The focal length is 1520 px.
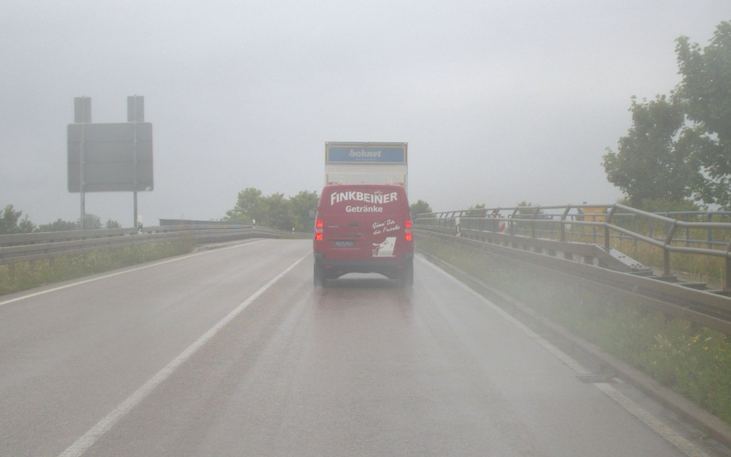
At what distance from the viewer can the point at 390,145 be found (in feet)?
150

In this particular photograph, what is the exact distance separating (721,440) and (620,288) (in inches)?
312

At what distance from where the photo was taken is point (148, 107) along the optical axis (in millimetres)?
53187

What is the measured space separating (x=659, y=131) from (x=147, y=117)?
65.3 ft

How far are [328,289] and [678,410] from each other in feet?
51.4

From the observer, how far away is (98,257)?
114ft

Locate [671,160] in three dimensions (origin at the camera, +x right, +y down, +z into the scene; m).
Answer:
(11.89, -2.61, 59.02)

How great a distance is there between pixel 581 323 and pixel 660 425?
627cm

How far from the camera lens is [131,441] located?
944cm

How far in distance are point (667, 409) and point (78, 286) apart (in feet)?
56.9

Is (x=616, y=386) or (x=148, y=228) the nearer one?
(x=616, y=386)

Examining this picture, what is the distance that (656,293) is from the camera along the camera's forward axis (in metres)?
16.0

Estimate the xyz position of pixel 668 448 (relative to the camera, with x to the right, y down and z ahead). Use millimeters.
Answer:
(1884, 1361, 9451)

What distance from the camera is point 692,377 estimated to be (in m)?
11.6

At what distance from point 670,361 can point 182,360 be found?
183 inches

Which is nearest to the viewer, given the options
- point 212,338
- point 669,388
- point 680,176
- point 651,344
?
point 669,388

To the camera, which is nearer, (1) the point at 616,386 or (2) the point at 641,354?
(1) the point at 616,386

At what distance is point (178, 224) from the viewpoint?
170 ft

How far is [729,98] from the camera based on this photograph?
38.1 metres

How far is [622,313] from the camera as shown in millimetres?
17046

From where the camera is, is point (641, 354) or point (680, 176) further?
point (680, 176)

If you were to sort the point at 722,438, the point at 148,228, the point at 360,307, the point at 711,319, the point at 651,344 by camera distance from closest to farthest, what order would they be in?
the point at 722,438
the point at 711,319
the point at 651,344
the point at 360,307
the point at 148,228

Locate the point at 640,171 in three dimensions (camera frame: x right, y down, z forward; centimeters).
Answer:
(1072, -222, 5915)
